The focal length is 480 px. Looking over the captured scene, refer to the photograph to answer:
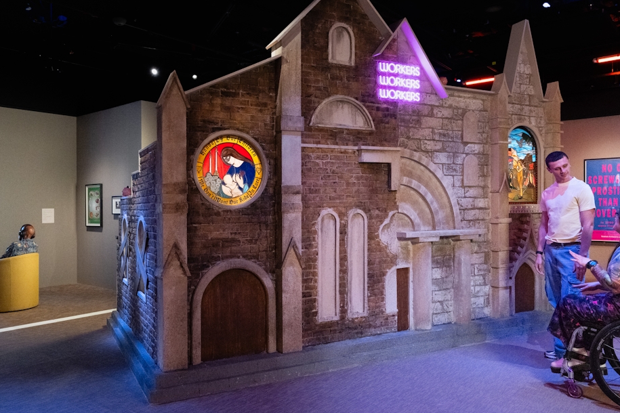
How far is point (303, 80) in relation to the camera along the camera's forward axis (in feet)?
20.7

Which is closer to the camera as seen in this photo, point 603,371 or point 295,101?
point 603,371

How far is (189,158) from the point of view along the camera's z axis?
5.65 m

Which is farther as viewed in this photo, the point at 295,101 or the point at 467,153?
the point at 467,153

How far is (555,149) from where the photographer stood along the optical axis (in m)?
8.48

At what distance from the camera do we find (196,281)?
573 centimetres

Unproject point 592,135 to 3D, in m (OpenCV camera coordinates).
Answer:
(7.40, -1.87, 12.71)

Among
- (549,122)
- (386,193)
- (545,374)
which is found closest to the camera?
(545,374)

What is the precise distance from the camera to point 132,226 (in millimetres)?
7414

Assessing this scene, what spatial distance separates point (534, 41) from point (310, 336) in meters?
8.41

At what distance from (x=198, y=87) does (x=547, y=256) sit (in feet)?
15.9

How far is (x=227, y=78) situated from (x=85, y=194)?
26.5 ft

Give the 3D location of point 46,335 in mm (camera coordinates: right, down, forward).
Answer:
(-4283, 2086, 7834)

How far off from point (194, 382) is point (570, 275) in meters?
4.67

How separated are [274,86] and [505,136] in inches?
158

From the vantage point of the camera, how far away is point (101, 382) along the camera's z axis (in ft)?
19.1

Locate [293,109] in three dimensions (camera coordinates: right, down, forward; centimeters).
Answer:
(-22, -126, 614)

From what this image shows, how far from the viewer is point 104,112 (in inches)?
464

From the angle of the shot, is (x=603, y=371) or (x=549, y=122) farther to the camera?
(x=549, y=122)

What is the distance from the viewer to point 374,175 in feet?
22.5

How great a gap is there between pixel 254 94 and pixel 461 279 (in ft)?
13.9

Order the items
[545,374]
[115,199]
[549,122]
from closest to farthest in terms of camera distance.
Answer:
1. [545,374]
2. [549,122]
3. [115,199]

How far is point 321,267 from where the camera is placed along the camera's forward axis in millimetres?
6489
